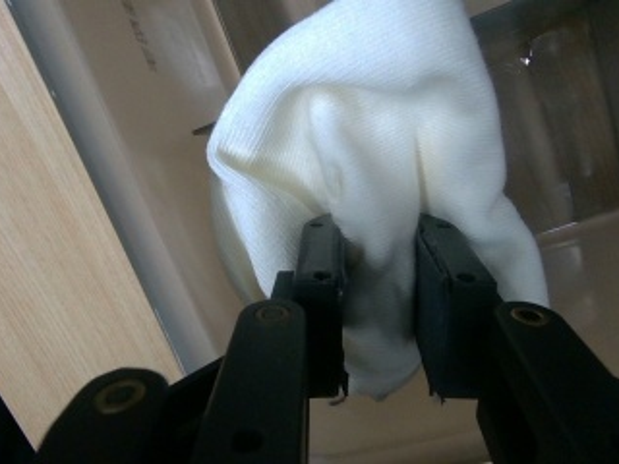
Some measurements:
Along the camera's viewing axis, the spot at pixel [412, 238] is 10 cm out.
From the white cloth at [380, 136] to the spot at pixel [469, 155] it is 2 cm.
The estimated depth of the spot at pixel [235, 82] from the camera is 15 cm.
The picture puts the spot at pixel [178, 281] at a depth of 17 cm.
